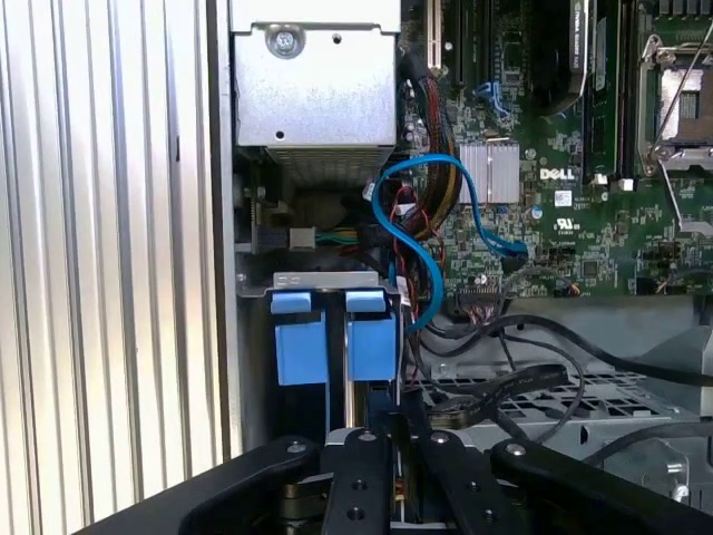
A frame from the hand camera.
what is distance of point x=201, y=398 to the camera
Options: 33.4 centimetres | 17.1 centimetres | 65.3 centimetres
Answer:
33.4 centimetres
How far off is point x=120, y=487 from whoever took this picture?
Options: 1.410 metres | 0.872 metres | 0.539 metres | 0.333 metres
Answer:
0.333 metres
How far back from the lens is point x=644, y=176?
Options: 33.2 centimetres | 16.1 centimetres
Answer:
33.2 centimetres
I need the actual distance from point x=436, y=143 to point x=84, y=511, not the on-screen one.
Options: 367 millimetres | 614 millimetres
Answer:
367 millimetres
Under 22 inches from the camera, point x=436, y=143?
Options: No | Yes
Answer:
Yes
